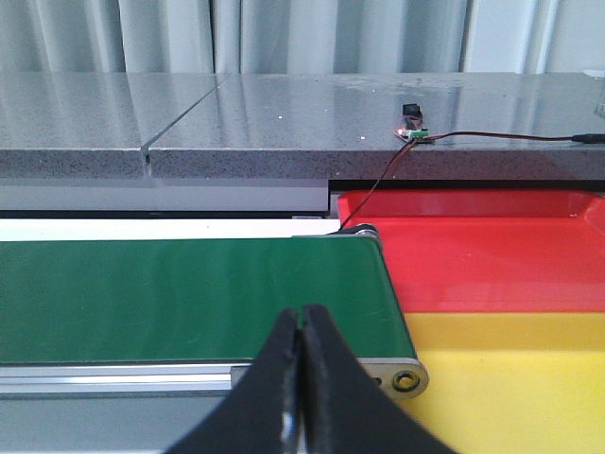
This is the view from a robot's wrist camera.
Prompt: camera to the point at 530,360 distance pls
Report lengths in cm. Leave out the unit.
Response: 36.0

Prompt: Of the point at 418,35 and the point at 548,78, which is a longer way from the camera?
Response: point at 418,35

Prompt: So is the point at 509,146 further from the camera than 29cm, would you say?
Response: Yep

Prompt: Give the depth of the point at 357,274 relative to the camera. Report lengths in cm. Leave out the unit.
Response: 35.2

